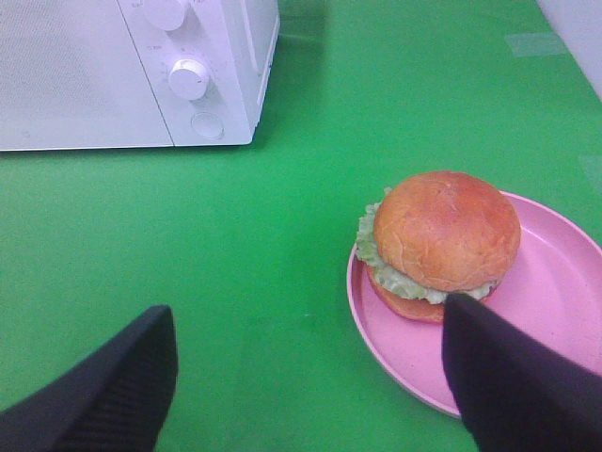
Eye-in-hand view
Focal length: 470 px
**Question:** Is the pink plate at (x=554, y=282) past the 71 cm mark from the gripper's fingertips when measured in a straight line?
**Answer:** No

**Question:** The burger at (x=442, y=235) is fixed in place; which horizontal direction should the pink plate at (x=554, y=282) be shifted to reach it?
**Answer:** left

